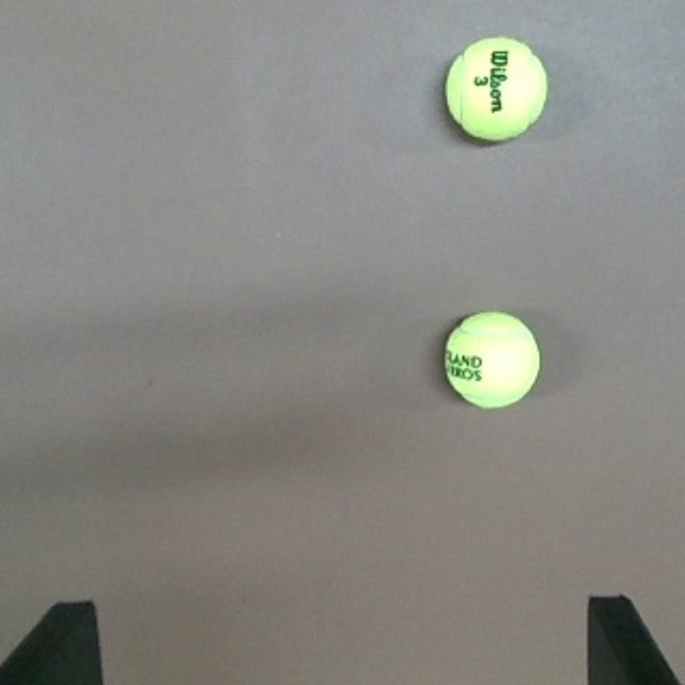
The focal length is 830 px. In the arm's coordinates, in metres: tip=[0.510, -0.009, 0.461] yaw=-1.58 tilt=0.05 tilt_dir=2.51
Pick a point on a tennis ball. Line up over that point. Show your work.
Tennis ball: at (495, 82)
Spot straight below the gripper: (397, 292)
Error right in the picture ≈ 0.067 m
Error up in the picture ≈ 0.146 m
Picture right, in the arm's axes = (cos(yaw), sin(yaw)) = (cos(-1.58), sin(-1.58)) = (-0.009, -1.000)
Picture up, in the arm's axes = (-sin(yaw), cos(yaw)) = (1.000, -0.009)
Move = error right * picture right + error up * picture up = 0.067 * (-0.009, -1.000) + 0.146 * (1.000, -0.009) = (0.145, -0.068) m
New position = tip + move = (0.510, -0.009) + (0.145, -0.068) = (0.655, -0.077) m
Distance to move = sqrt(0.145^2 + (-0.068)^2) = 0.160 m
Lined up to begin with (within 0.02 m)? 0.160 >= 0.02, so no
